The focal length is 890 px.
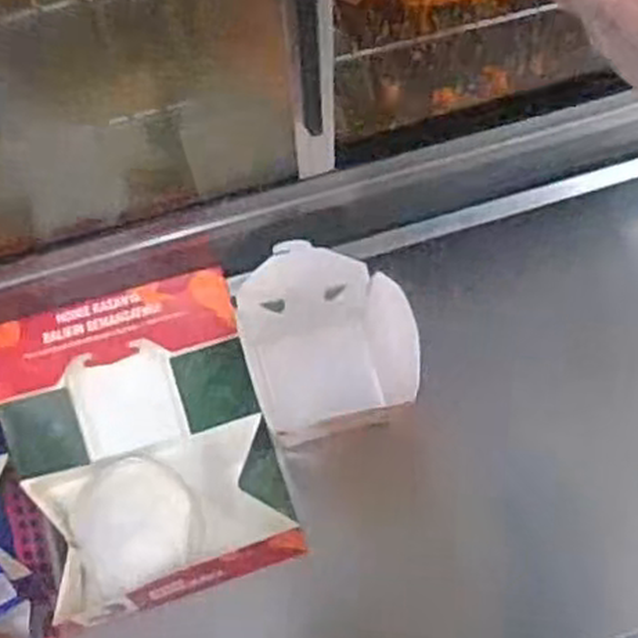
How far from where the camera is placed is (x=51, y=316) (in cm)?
61.0

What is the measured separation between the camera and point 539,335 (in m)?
0.724

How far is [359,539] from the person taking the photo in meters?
0.738

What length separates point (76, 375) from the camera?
0.613 m

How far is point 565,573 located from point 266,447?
27.5 cm

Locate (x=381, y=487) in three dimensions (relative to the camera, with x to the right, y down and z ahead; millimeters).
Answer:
(52, 142, 740)

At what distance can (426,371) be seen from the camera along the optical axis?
744 mm

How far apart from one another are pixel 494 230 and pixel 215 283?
24.3 cm

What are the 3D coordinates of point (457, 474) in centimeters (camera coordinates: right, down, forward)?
(11.6, 13.1, 74.1)

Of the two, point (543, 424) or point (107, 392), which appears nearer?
point (107, 392)

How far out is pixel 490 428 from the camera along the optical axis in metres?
0.739

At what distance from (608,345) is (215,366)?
1.041 ft

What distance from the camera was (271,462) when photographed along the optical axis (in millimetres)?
665

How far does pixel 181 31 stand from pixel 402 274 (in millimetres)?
255

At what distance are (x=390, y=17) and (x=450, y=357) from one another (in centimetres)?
27.9

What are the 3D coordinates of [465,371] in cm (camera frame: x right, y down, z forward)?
(12.3, 4.5, 74.0)

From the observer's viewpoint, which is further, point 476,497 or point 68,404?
point 476,497

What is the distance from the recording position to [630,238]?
0.684 m

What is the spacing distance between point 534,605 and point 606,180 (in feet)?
1.127

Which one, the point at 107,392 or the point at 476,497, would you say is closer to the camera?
the point at 107,392

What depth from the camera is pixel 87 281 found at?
0.610 metres
